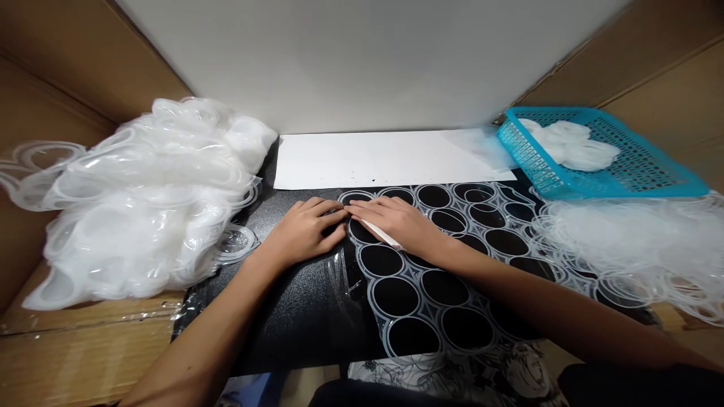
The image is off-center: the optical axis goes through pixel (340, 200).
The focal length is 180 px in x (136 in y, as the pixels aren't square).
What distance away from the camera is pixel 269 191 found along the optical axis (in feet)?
1.066

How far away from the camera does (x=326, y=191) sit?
32.9 centimetres

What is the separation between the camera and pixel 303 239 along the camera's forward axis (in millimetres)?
223

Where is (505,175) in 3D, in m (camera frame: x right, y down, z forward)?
(0.337, -0.068, 0.361)

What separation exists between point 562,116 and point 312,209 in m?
0.591

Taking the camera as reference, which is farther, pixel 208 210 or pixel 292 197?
pixel 292 197

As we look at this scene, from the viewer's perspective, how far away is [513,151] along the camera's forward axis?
0.367 metres

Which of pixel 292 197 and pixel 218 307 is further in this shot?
pixel 292 197

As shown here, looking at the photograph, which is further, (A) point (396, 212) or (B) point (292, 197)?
(B) point (292, 197)

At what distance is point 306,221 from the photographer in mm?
228

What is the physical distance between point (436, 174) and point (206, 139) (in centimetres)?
41.1

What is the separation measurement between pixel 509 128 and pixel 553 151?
10.2 centimetres

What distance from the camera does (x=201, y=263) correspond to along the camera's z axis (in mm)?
249

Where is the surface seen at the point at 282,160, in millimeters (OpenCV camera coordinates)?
(-119, -108, 362)

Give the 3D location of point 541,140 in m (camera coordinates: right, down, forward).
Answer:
(0.409, -0.162, 0.359)

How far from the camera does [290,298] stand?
0.241m

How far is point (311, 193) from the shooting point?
1.068 ft

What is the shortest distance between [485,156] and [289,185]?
1.397 feet

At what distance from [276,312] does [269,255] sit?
0.354 feet

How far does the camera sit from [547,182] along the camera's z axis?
0.307 m

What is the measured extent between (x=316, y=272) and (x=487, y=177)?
1.299 feet
